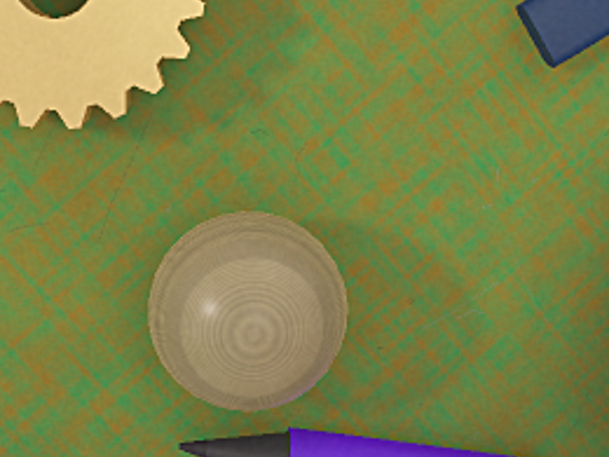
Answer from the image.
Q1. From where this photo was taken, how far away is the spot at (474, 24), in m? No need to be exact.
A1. about 0.28 metres

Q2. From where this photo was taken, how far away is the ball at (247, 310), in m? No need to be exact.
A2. about 0.25 metres

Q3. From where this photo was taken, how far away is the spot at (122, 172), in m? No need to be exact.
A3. about 0.28 metres

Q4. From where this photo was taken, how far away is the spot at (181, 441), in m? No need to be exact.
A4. about 0.29 metres

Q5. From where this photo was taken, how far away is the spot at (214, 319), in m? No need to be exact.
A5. about 0.25 metres

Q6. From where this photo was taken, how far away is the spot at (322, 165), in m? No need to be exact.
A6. about 0.29 metres

